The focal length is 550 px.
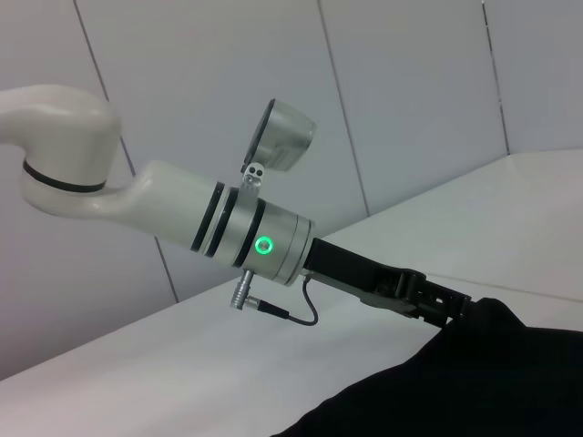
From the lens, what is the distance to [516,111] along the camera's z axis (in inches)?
46.88

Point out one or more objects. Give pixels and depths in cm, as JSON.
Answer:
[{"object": "shirt", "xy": [474, 383], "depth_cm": 43.9}]

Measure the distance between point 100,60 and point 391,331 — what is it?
22.92 inches

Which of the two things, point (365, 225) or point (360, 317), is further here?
point (365, 225)

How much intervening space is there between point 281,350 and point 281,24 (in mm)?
588

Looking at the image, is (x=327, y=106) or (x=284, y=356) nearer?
(x=284, y=356)

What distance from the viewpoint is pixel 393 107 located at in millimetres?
1079

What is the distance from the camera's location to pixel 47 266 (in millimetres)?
832

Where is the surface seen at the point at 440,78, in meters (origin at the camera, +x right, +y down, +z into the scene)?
(0.291, -0.285, 1.124)

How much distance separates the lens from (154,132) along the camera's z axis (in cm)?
87.6

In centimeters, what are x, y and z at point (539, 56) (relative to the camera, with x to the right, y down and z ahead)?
(48.1, -32.3, 110.4)

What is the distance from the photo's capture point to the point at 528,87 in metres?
1.147

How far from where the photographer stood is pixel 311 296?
746mm

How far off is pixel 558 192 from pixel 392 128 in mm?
331

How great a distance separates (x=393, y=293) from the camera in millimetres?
465

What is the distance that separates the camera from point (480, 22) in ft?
3.791

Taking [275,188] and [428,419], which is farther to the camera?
[275,188]

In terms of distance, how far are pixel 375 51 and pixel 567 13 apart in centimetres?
35.8
